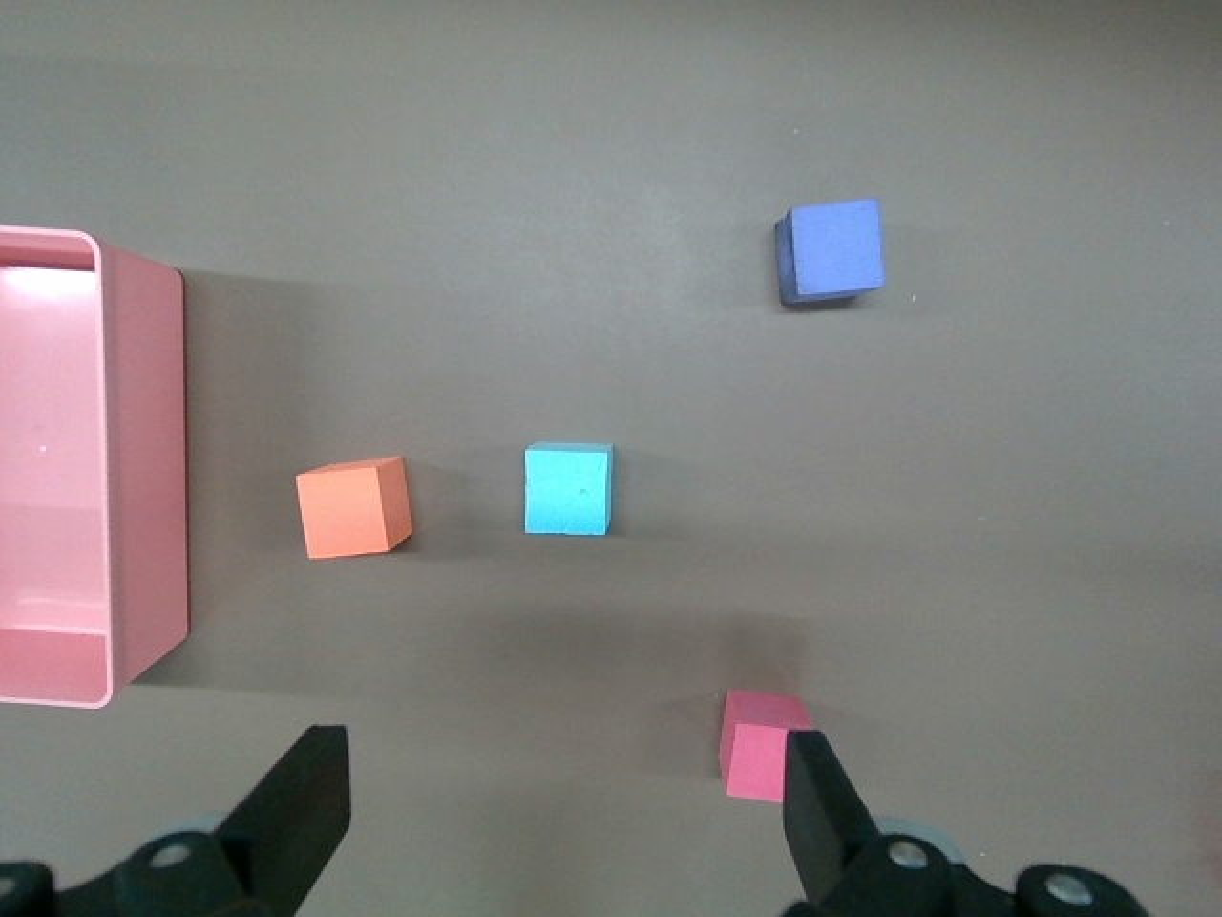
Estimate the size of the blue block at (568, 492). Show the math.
Physical size ≈ 6.4 cm
Edges: (568, 444), (568, 533)
Apparent size = 533 - 444 = 89 px
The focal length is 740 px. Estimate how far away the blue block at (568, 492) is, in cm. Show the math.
Distance = focal length * physical size / apparent size = 740 * 6.4 / 89 = 53.2 cm
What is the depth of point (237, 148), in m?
0.556
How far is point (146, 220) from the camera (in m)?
0.565
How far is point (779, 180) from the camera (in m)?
0.548
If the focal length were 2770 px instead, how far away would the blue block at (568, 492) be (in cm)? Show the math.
Distance = focal length * physical size / apparent size = 2770 * 6.4 / 89 = 199.2 cm
